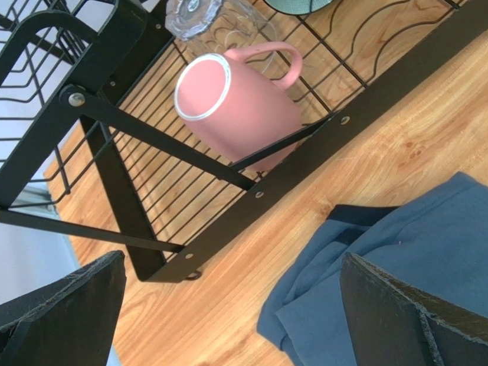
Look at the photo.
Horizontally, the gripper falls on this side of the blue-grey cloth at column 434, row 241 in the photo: left
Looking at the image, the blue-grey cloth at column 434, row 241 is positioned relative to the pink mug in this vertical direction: down.
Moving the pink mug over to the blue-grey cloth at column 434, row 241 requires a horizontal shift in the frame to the right.
